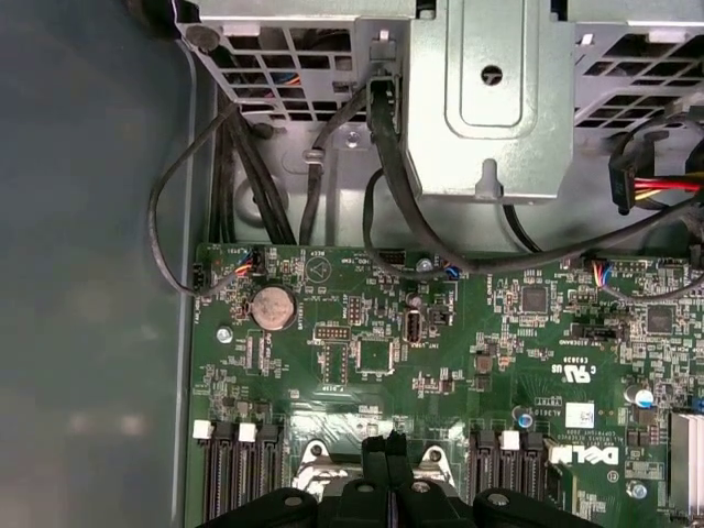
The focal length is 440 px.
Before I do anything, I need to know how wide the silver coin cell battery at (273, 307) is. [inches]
roughly 0.9 inches
